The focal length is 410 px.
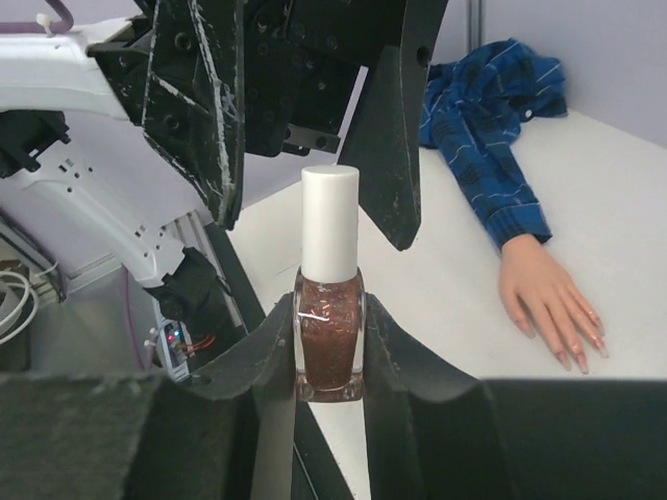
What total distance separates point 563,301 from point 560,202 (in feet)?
0.699

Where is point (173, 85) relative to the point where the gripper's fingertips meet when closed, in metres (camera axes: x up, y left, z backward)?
(0.083, 0.061, -0.007)

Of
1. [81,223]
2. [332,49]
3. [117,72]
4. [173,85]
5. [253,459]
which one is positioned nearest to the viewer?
[253,459]

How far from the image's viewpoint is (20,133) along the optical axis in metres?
0.393

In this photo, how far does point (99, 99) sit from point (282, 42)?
7.93 inches

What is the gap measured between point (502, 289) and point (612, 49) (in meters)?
0.464

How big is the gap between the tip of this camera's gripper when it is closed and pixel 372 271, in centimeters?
49.9

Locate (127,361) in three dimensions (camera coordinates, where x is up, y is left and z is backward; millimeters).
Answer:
(-171, 332, -648)

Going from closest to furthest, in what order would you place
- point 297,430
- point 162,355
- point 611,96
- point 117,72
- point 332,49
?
point 332,49
point 117,72
point 297,430
point 162,355
point 611,96

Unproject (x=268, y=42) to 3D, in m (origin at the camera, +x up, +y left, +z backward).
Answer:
(0.090, 0.028, -0.171)

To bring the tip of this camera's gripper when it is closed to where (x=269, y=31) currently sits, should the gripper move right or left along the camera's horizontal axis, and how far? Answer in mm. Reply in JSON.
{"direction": "left", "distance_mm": 26}

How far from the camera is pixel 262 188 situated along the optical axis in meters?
0.875

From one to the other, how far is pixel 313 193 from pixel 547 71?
820 millimetres

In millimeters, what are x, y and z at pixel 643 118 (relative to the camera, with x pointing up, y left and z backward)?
(229, -515, -673)

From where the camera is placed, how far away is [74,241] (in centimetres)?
79.5

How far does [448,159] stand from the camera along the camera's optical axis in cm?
74.4

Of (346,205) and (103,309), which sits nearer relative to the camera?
(346,205)

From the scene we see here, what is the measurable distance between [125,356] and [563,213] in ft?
2.405

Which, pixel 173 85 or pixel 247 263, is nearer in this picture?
pixel 173 85

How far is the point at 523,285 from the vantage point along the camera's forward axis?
20.70 inches

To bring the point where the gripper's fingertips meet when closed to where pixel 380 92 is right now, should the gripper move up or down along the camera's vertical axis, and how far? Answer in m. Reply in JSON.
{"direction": "up", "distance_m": 0.086}

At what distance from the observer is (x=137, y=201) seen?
2.658ft

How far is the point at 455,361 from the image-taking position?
514 millimetres

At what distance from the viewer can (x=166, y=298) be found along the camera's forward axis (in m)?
0.548

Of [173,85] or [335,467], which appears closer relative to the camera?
[173,85]

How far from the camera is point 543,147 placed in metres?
0.737

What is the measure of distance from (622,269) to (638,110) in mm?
319
